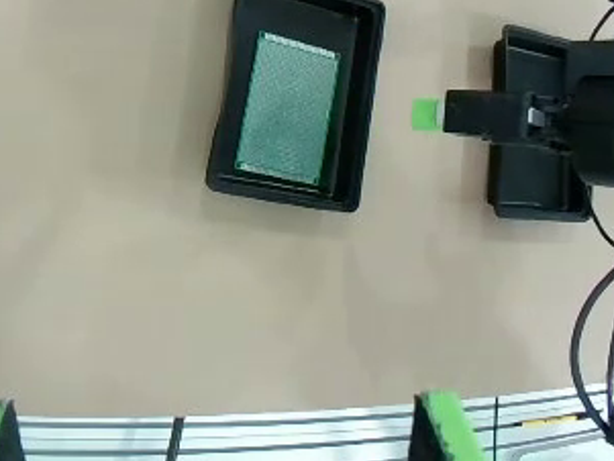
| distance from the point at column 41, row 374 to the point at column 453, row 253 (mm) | 402 |
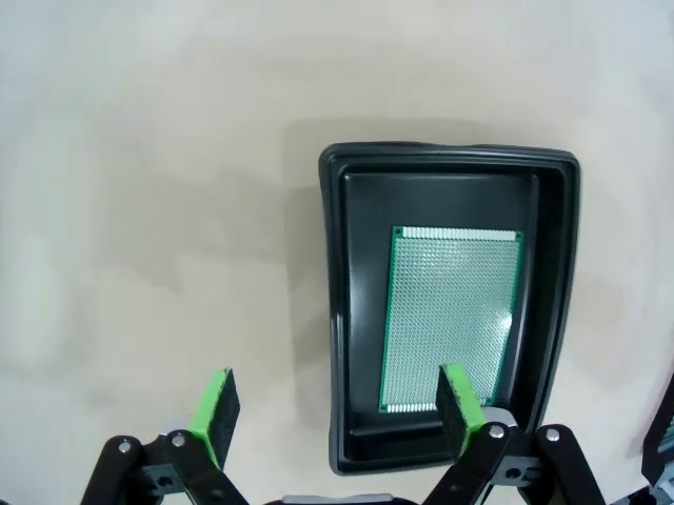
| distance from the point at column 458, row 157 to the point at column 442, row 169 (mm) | 23 |
